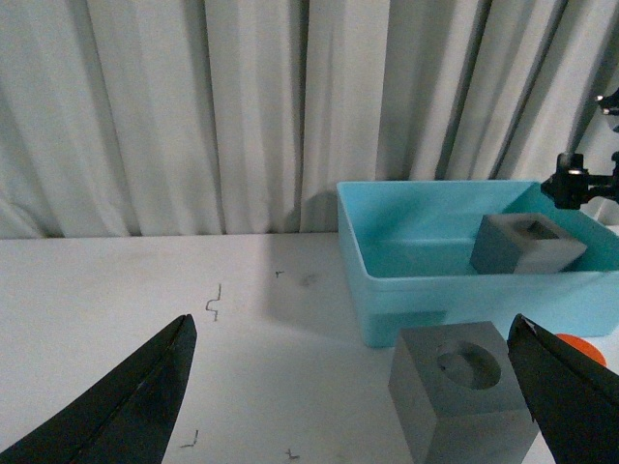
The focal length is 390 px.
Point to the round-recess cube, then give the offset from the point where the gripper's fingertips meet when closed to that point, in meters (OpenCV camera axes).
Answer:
(464,397), offset (0.104, 0.095, 0.177)

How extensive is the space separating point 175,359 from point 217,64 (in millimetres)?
461

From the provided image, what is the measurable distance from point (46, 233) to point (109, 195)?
14.2 centimetres

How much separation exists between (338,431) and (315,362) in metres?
0.081

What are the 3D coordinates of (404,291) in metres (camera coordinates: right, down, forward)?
(0.091, 0.052, 0.370)

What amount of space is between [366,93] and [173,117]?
258 mm

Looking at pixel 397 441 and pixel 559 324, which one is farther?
pixel 559 324

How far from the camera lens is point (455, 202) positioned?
593 mm

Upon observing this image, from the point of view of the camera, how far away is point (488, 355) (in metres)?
0.315

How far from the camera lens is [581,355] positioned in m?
0.083

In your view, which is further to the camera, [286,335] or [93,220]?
[93,220]

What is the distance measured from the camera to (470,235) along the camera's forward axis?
0.623m

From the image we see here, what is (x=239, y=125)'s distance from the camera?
515 millimetres

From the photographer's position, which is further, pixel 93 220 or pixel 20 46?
pixel 93 220

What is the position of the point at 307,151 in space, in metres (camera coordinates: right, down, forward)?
(-0.003, -0.122, 0.546)

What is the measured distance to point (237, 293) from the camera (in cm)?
50.9

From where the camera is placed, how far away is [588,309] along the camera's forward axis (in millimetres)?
412

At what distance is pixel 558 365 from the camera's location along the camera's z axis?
8.2 cm
